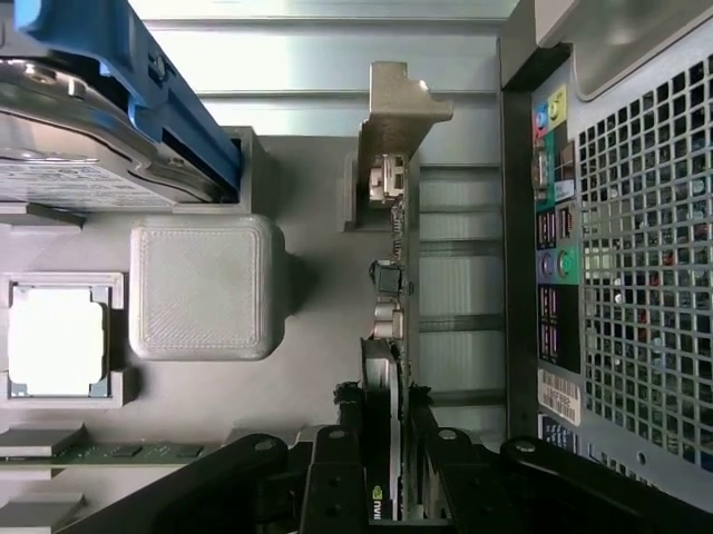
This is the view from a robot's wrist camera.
Is the spot at column 623, row 114 more in the foreground than the cpu at column 56, row 339? Return a boolean. True
How far into the scene is the open PC case at column 646, row 279, counting from the camera? About 13.9 centimeters.
Estimate how far from the lens the grey tray at column 316, row 213 is. Close to 22.3 centimeters.
what is distance between the grey tray at column 316, row 213 and the open PC case at column 646, row 279 I get 14.5 centimeters.
Of the spot at column 490, row 35 and the gpu at column 386, row 362, which has the smaller depth? The gpu at column 386, row 362 is closer to the camera.
Say how far the cpu at column 56, row 339 is from the gpu at column 386, row 362. It's about 16.0 centimeters.
